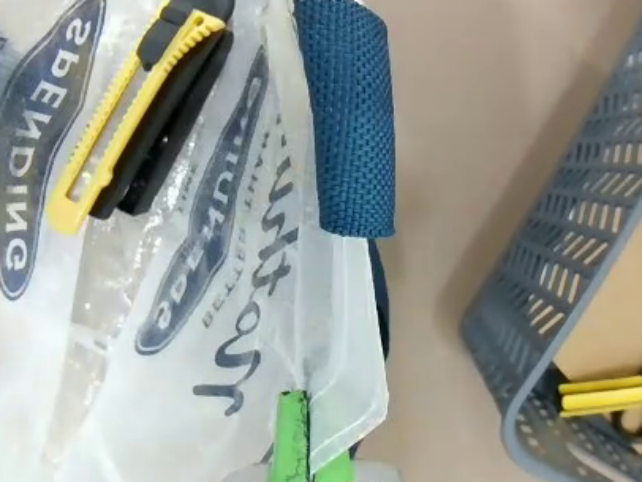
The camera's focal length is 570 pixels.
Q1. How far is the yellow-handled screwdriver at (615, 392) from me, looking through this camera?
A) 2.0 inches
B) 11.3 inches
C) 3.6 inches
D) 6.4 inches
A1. B

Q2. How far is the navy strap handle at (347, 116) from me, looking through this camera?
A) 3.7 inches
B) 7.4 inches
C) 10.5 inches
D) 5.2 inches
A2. D

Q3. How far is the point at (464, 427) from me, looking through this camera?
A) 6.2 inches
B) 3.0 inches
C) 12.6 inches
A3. C

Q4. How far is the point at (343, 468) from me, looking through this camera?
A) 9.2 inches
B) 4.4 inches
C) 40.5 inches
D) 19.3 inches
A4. B

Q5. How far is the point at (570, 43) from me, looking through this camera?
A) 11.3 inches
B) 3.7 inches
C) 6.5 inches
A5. A

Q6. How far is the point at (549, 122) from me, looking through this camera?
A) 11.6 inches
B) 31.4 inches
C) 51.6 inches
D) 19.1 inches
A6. A

